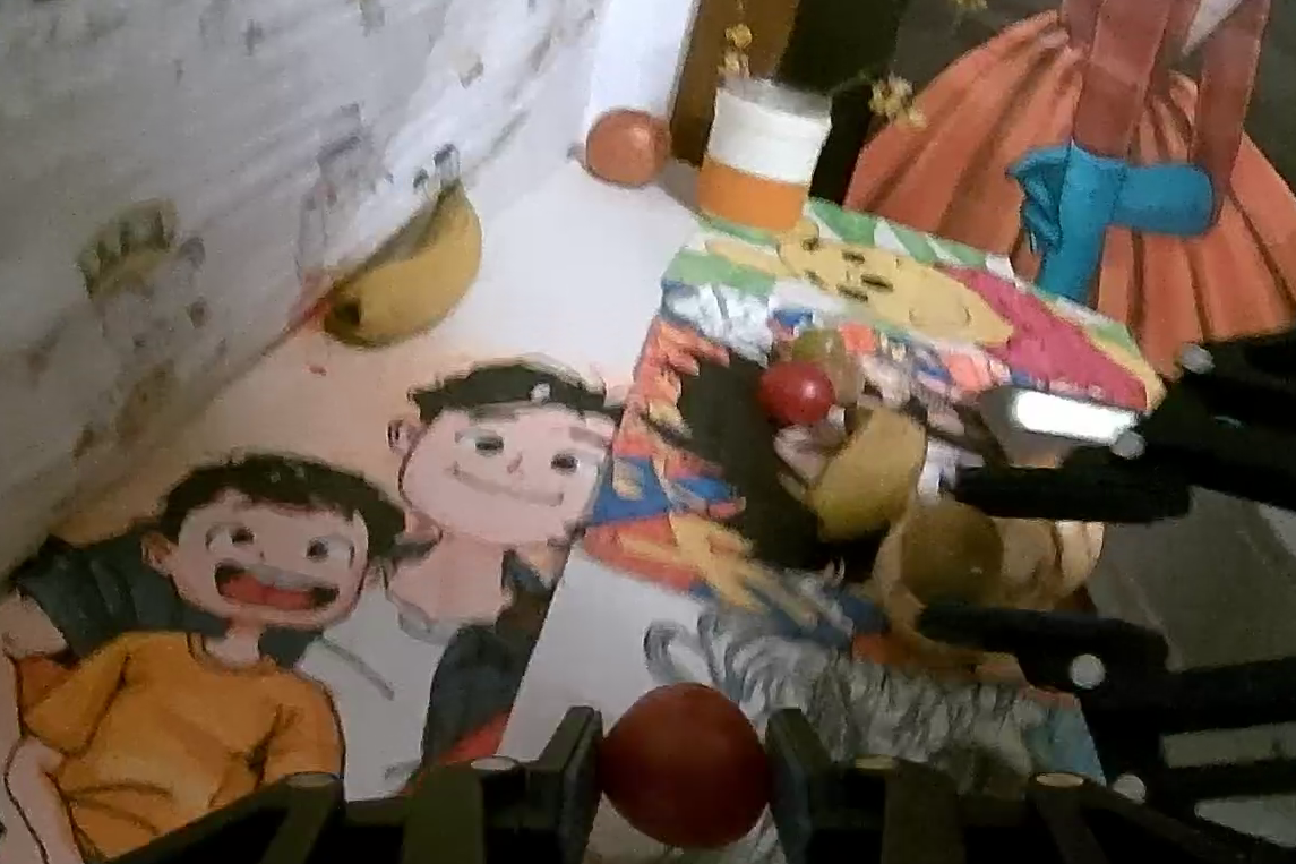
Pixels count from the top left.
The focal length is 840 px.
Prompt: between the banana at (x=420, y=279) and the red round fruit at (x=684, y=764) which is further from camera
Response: The banana is further.

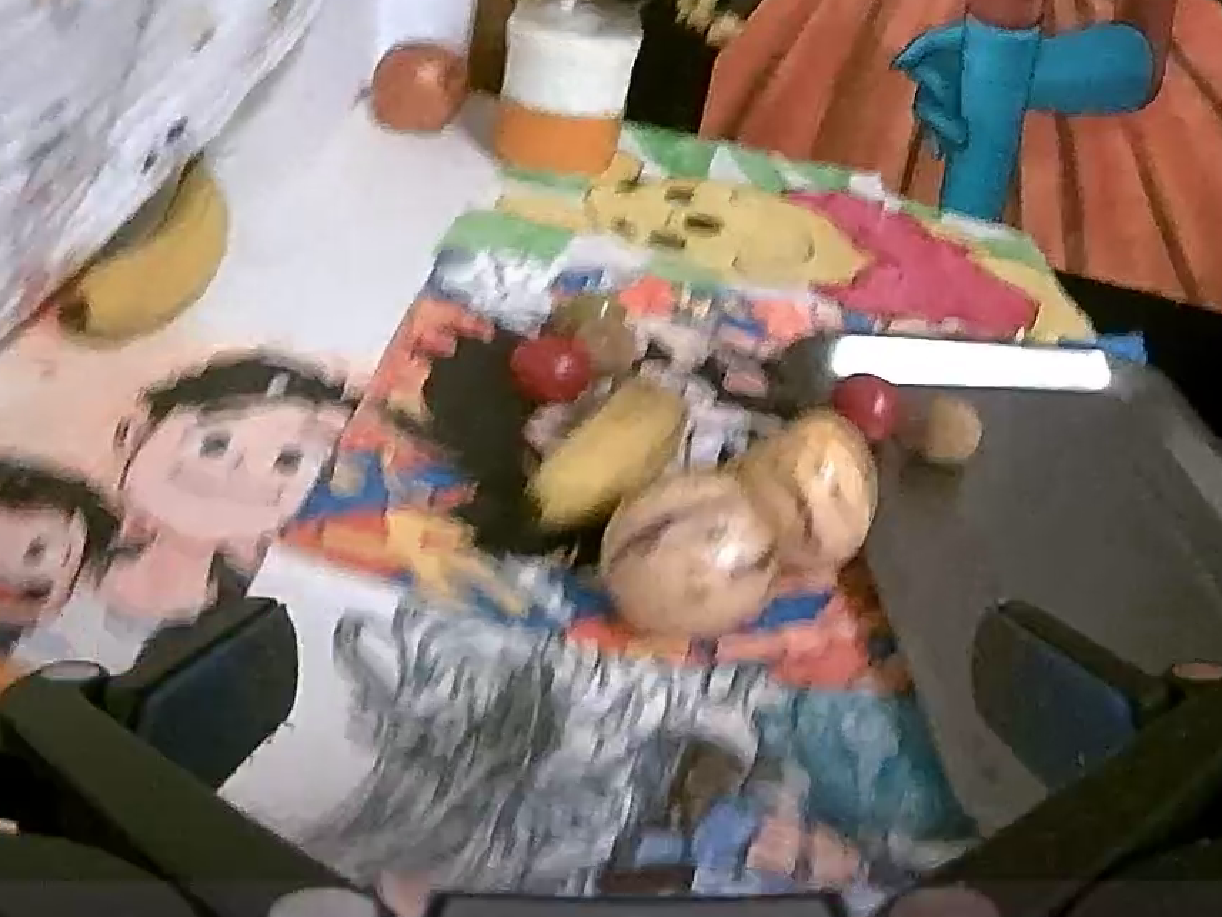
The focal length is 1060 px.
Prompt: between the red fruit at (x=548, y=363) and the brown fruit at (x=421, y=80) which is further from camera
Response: The brown fruit is further.

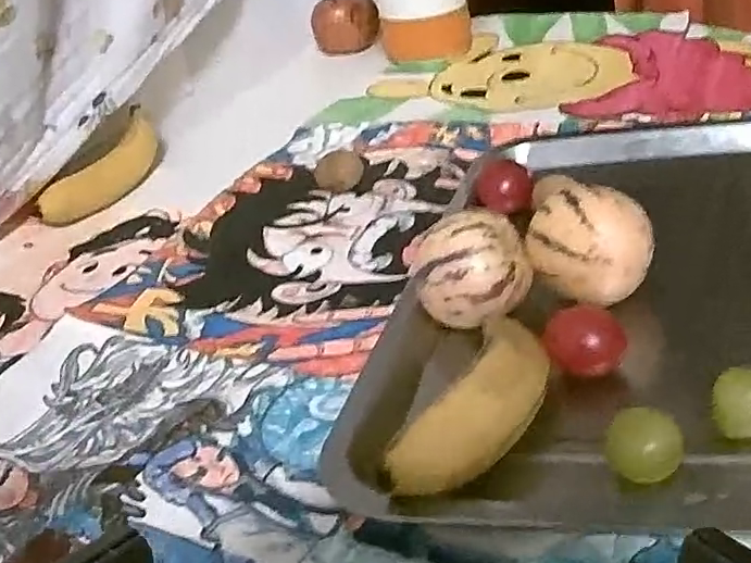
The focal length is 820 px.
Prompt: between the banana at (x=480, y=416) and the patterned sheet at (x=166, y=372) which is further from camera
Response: The patterned sheet is further.

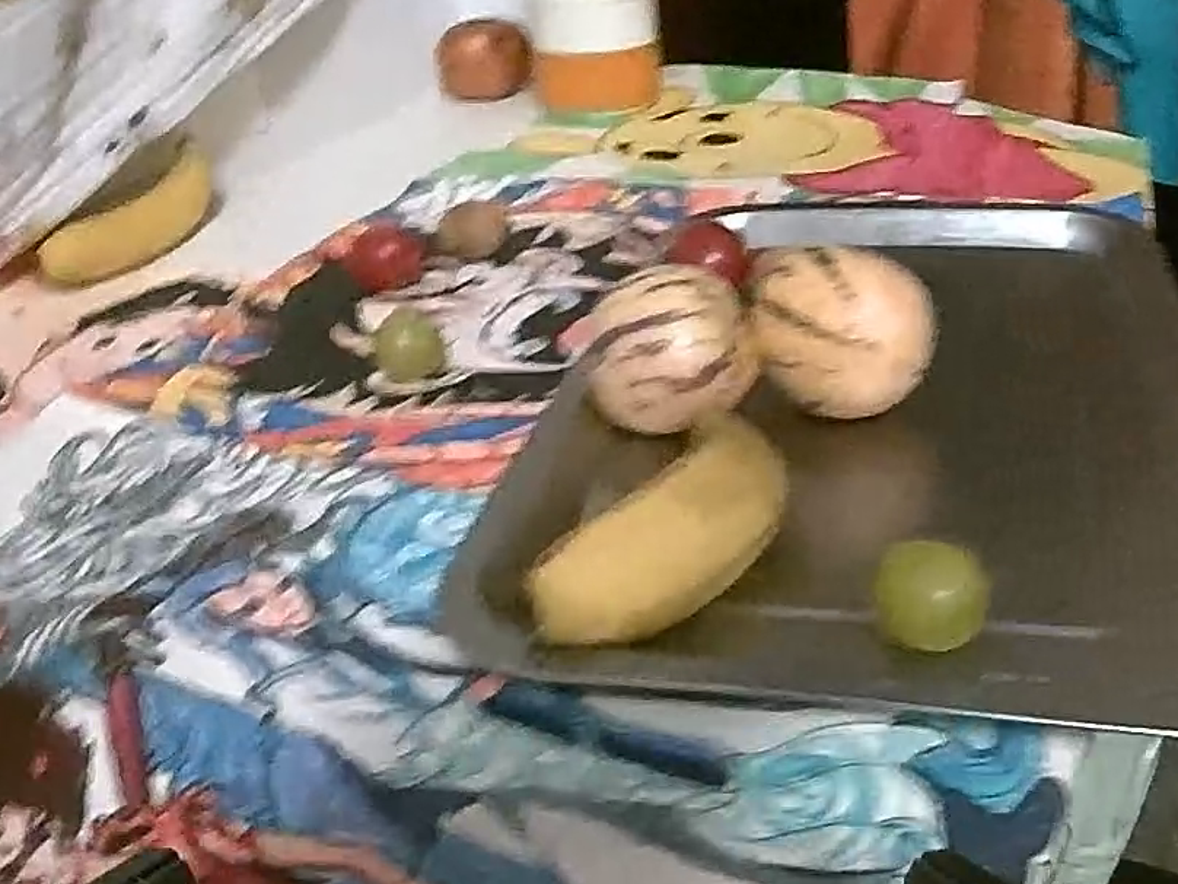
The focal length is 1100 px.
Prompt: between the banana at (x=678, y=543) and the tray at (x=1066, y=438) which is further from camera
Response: The tray is further.

